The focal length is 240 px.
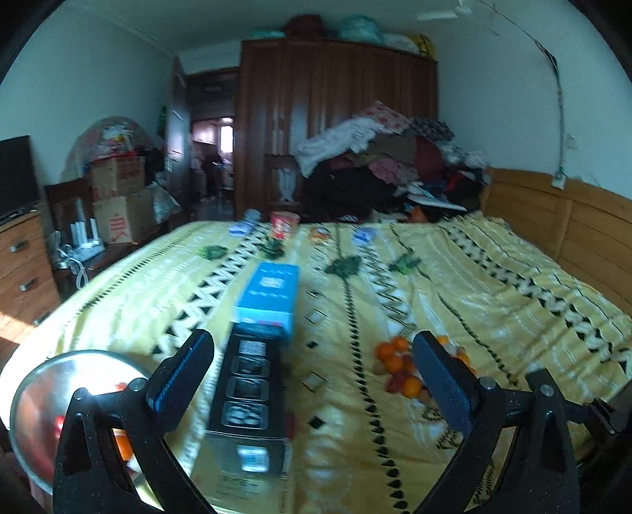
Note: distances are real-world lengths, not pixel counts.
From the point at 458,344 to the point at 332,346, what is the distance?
0.30m

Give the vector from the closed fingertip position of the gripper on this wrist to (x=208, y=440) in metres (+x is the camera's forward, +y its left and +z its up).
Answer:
(0.026, 0.093, -0.121)

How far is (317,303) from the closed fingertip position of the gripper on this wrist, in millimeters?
482

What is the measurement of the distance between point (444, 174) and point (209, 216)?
3482 mm

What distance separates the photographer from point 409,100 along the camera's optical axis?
1.77 m

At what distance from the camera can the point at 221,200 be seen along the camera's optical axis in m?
4.63

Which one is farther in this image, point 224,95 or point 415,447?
point 224,95

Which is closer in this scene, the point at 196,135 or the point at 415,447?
the point at 415,447

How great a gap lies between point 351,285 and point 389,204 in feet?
3.47

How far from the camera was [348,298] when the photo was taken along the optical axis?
65.2 centimetres

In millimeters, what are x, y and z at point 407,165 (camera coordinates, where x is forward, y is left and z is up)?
(1469, -621, 666)

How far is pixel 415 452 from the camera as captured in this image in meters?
0.24

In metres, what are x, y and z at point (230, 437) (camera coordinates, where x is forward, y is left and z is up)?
(0.157, 0.071, -0.146)

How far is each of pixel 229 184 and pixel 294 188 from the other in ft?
9.95

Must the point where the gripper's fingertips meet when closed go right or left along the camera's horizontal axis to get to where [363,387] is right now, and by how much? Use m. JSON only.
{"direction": "right", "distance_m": 0.085}

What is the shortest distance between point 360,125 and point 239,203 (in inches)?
49.61

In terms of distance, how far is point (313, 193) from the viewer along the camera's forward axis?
5.377 ft

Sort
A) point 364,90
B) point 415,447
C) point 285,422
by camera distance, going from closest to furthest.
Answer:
point 285,422, point 415,447, point 364,90

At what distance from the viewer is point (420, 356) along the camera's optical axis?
0.10 meters

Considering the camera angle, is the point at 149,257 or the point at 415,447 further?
the point at 149,257

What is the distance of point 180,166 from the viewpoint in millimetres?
2205

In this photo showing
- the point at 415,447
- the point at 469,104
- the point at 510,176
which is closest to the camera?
the point at 415,447

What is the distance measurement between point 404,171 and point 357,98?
3.038 ft

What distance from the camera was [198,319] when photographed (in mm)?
503

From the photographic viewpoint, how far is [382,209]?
1.60 metres

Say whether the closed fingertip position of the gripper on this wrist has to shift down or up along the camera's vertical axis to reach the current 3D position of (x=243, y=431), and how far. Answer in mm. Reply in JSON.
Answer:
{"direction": "down", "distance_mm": 107}

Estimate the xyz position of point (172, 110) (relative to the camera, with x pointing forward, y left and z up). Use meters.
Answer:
(1.683, 1.359, 1.456)
